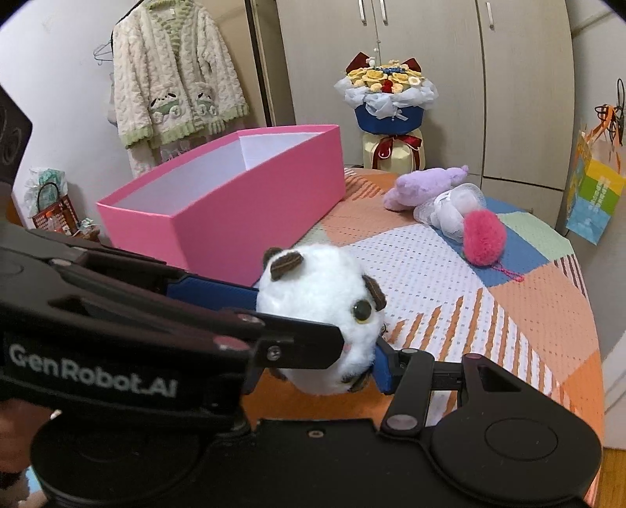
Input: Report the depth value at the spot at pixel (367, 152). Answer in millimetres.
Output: 817
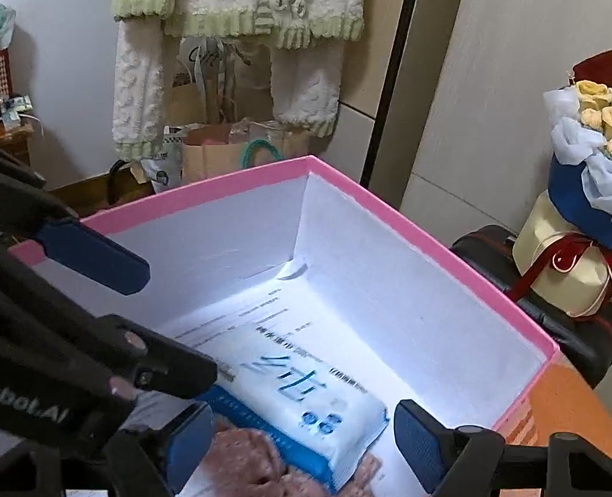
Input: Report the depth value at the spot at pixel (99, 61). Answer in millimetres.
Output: 1268
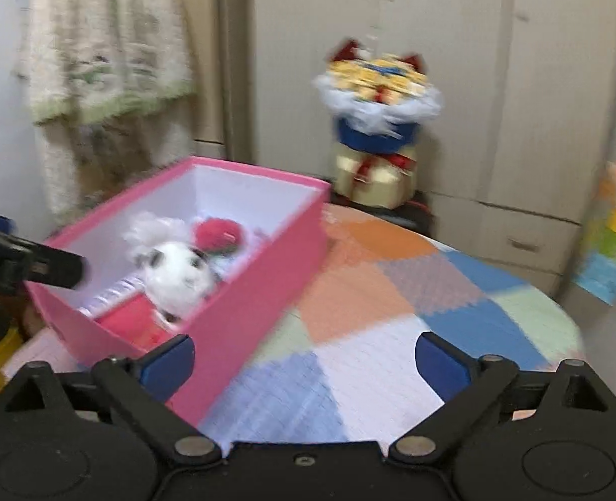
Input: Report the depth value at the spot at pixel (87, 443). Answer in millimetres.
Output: 50
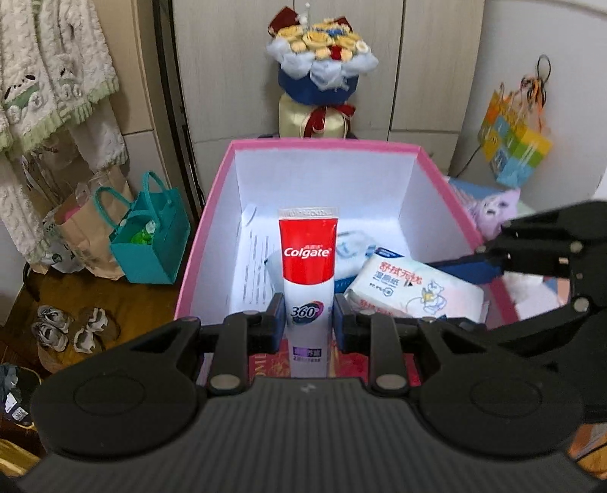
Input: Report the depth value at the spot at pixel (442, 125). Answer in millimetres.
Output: 997
